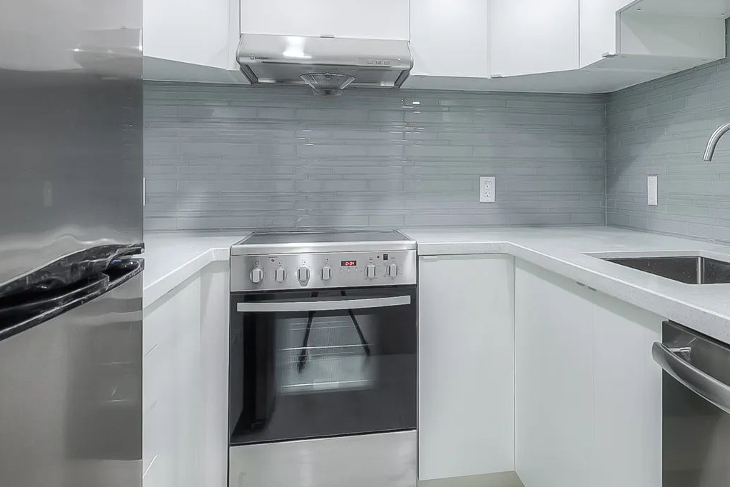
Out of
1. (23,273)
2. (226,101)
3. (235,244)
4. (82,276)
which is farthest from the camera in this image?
(226,101)

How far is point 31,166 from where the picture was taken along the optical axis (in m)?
0.87

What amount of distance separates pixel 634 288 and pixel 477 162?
168cm

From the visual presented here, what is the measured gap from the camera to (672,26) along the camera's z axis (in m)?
1.93

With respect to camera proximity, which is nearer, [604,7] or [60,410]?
[60,410]

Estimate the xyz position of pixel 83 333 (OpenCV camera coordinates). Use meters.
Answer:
(-0.42, 0.13, 1.07)

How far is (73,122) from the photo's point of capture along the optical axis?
0.98 meters

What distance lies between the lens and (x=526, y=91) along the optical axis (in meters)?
2.84

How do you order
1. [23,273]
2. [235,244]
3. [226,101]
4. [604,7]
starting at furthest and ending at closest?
[226,101]
[235,244]
[604,7]
[23,273]

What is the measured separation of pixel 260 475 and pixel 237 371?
1.24 feet

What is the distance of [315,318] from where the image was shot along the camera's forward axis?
2.36 meters

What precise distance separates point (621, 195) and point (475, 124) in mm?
787

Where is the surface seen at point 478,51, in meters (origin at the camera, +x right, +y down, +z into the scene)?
(0.50, -0.83, 2.52)

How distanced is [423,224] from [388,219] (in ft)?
0.56

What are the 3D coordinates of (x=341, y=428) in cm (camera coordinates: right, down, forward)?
(-6, 66, 237)

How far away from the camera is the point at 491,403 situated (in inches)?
95.7

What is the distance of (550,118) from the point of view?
2901mm

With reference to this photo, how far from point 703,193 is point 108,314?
6.38 feet

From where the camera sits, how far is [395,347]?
2.35 meters

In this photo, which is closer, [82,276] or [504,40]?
[82,276]

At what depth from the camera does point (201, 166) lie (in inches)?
113

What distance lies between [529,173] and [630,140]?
513mm
